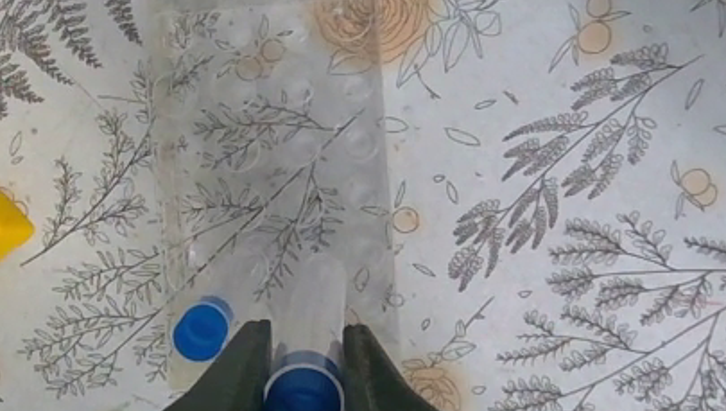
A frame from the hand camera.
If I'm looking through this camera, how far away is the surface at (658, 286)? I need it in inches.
10.6 in.
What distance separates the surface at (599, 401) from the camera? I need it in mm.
271 mm.
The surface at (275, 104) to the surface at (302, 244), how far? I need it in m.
0.051 m.
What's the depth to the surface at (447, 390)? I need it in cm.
27.3 cm.
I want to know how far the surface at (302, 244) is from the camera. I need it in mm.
275 mm.
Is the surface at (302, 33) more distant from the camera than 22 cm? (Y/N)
Y.
